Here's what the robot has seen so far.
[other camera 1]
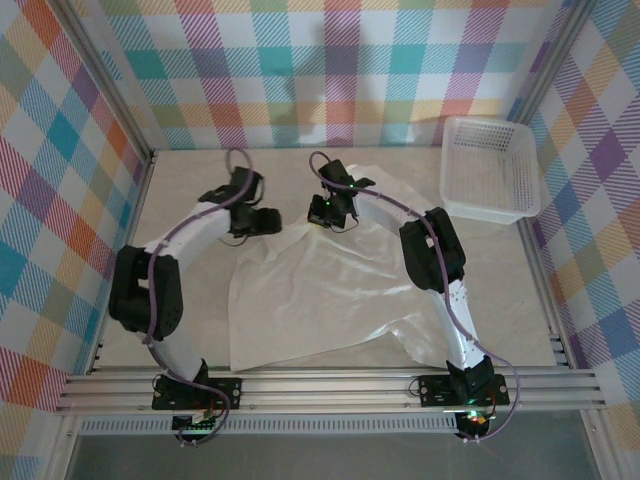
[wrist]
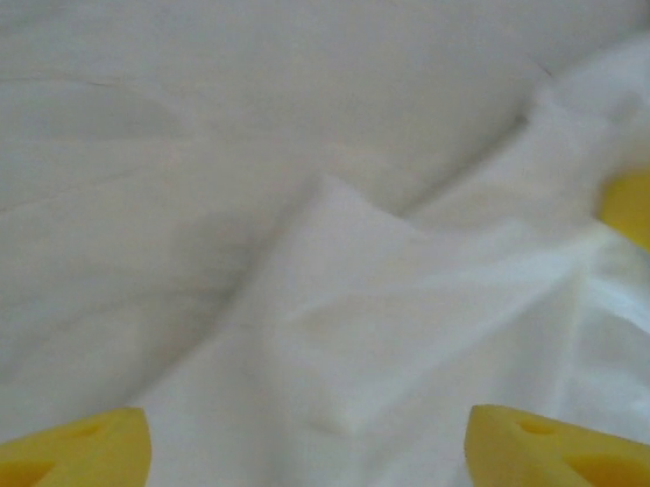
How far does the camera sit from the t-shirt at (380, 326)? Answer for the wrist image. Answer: Depth: 7.4 in.
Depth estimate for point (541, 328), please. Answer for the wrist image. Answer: About 8.1 in from the camera.
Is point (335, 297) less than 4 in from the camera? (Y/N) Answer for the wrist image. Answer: N
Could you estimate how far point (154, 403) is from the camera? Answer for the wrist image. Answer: About 6.6 in from the camera.
